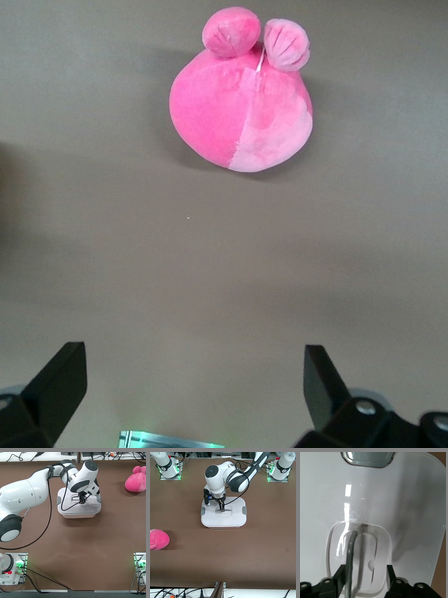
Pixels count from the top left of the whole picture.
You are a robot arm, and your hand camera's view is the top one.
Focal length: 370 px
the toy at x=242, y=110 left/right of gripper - Right
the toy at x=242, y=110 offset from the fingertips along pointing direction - 27.3 centimeters
